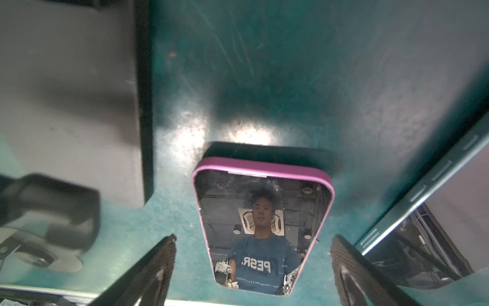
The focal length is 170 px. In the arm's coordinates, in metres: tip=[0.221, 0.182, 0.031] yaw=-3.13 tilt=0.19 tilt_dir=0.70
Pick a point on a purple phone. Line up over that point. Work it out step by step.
Purple phone: at (263, 204)
Spot straight below the gripper: (254, 224)
Offset right in the picture ≈ 0.005 m
Offset up in the picture ≈ 0.018 m
Picture right, in the arm's axes = (cos(yaw), sin(yaw)) = (cos(-3.13), sin(-3.13)) = (-1.000, -0.012)
Picture up, in the arm's axes = (-sin(yaw), cos(yaw)) = (0.012, -1.000)
Move = offset right * picture right + offset up * picture up = 0.005 * (-1.000, -0.012) + 0.018 * (0.012, -1.000) = (-0.005, -0.018) m
New position = tip + move = (0.221, 0.182) + (-0.005, -0.018) = (0.216, 0.164) m
Distance to move = sqrt((-0.005)^2 + (-0.018)^2) = 0.019 m
Lined up before the move (within 0.02 m)? 0.019 < 0.02, so yes
